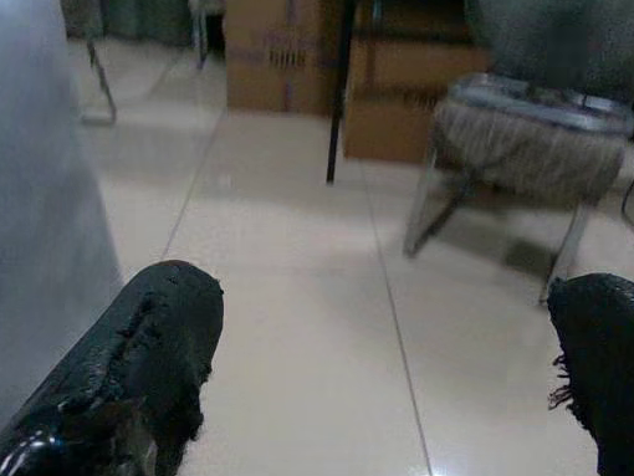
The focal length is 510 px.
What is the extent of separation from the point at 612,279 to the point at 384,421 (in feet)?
2.769

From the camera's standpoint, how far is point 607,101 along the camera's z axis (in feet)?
3.671

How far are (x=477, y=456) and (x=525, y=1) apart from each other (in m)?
0.875

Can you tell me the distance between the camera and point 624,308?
0.249 feet

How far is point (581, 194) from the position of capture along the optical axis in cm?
95.9

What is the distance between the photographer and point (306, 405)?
883mm

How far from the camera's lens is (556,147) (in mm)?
959

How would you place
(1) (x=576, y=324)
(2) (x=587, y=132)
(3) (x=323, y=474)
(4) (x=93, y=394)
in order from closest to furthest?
(4) (x=93, y=394) → (1) (x=576, y=324) → (3) (x=323, y=474) → (2) (x=587, y=132)

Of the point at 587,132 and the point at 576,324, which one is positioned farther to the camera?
the point at 587,132

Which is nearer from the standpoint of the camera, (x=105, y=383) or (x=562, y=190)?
(x=105, y=383)

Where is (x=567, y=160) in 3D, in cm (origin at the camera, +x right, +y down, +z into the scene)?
(48.8, -15.0, 95.1)

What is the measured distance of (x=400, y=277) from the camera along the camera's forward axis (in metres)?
1.200

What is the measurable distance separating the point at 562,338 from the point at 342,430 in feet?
2.667

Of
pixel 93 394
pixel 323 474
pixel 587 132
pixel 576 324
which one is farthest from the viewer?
pixel 587 132

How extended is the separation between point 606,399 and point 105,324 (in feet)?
0.256

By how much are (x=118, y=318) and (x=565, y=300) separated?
77 mm

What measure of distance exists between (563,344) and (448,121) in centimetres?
102.7

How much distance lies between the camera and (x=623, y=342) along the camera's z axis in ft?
0.246

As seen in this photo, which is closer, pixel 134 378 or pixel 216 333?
pixel 134 378

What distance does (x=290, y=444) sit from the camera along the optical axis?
82.2 cm

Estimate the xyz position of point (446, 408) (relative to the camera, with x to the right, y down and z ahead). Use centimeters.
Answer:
(23.4, 30.7, 89.0)

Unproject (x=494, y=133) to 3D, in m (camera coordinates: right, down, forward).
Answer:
(0.363, -0.213, 1.011)

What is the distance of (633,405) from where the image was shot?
0.072m
